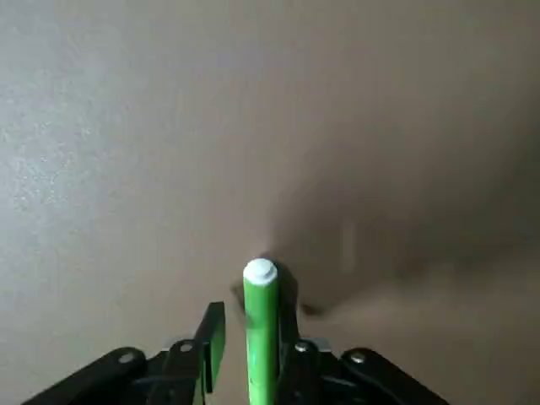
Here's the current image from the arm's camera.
Question: Estimate depth: point (471,353).
Answer: 6.7 inches

Question: Estimate how far from the lens point (456,223) is.
Answer: 5.4 inches

Question: I'd like the distance from the camera to point (439,37).
Answer: 4.3 inches

